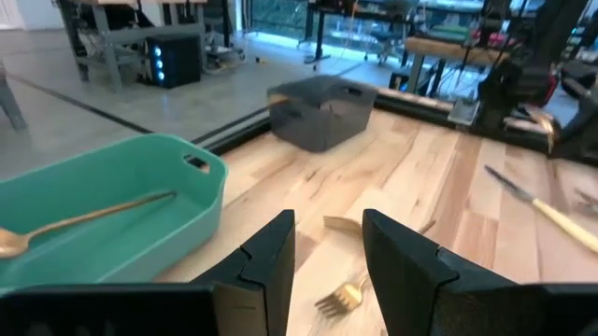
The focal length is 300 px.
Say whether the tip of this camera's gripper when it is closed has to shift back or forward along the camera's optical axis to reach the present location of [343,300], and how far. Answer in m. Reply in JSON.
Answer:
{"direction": "forward", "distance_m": 0.173}

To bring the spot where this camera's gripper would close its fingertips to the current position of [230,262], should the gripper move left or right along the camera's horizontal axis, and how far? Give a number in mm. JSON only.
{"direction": "left", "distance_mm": 26}

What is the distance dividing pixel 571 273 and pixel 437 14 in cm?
361.7

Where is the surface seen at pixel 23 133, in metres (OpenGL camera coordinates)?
(-1.968, 0.269, -2.119)

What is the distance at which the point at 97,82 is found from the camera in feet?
10.16

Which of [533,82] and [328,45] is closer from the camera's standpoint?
[533,82]

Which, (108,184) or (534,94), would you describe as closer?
(108,184)

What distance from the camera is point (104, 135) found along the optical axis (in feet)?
7.12

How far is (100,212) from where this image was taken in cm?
30.0

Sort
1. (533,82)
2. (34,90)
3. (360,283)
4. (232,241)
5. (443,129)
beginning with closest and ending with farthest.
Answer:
1. (360,283)
2. (232,241)
3. (533,82)
4. (443,129)
5. (34,90)

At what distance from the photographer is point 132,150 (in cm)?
35.7

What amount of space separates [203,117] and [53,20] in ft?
11.02

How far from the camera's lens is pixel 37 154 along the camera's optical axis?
1.91m

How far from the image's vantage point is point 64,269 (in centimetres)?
28.6

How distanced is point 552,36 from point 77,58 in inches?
148.50

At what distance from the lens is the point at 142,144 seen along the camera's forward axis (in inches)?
14.28

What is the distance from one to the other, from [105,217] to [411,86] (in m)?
1.99

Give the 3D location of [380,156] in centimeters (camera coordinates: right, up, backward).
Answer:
(13.8, 2.6, -53.1)

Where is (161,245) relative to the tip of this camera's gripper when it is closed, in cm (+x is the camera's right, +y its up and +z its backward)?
(-13.4, -4.6, -15.5)

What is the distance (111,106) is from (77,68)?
4.400 ft

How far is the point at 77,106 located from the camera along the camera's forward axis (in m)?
2.56

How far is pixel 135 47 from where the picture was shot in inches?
123.18

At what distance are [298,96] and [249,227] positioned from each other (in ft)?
1.13

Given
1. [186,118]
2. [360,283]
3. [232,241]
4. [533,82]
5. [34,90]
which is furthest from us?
[34,90]

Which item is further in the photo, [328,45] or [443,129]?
[328,45]

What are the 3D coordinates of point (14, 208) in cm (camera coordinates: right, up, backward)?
(-26.2, -3.4, -27.3)

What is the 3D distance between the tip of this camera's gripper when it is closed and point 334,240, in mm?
250
